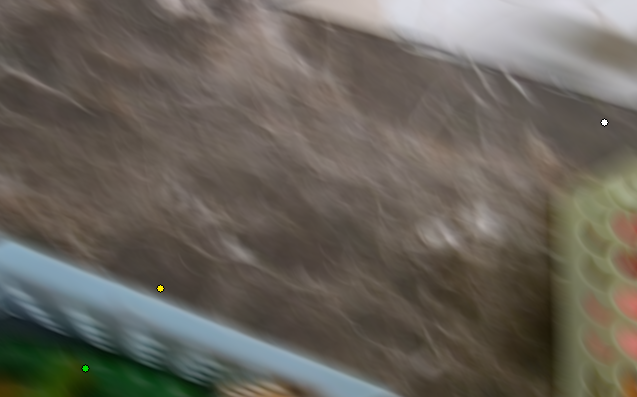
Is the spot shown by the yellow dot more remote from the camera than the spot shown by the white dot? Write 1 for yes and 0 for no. 0
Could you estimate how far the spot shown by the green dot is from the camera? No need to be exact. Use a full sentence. From the lens, the spot shown by the green dot is about 129 millimetres away.
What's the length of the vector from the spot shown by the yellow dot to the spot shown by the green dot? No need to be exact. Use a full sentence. A string stretched from the spot shown by the yellow dot to the spot shown by the green dot would measure 45 millimetres.
